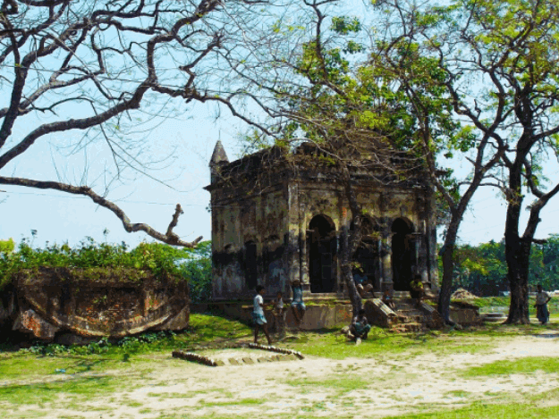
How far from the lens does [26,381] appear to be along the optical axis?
10.5 metres

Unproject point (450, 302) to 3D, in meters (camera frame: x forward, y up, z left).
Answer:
(20.57, -2.87, -5.27)

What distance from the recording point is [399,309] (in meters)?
19.7

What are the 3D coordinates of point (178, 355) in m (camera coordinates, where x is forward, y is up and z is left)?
(13.23, -2.84, 1.97)

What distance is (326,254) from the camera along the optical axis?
876 inches

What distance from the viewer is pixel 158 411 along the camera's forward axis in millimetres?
7501

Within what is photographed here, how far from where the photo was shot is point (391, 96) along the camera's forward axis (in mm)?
18686

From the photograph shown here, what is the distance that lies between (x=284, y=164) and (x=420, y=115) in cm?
411

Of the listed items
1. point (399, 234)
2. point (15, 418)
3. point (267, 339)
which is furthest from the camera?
point (399, 234)

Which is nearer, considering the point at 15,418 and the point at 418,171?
the point at 15,418

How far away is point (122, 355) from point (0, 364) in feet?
7.53

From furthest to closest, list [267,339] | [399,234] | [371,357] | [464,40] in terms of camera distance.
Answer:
[399,234], [464,40], [267,339], [371,357]

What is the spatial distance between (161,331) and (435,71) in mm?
10316

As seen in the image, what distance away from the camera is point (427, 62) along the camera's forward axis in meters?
18.6

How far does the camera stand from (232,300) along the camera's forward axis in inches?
864

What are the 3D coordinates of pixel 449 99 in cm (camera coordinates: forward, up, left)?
(1927, 318, -492)

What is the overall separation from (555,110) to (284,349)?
40.3 ft

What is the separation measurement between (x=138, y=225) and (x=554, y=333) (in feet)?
37.1

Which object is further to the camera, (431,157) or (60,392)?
(431,157)

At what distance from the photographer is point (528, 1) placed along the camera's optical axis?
1827 centimetres

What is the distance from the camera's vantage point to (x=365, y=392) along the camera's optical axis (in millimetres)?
8422

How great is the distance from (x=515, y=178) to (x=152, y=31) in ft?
42.1

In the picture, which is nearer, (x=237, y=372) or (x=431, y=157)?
(x=237, y=372)
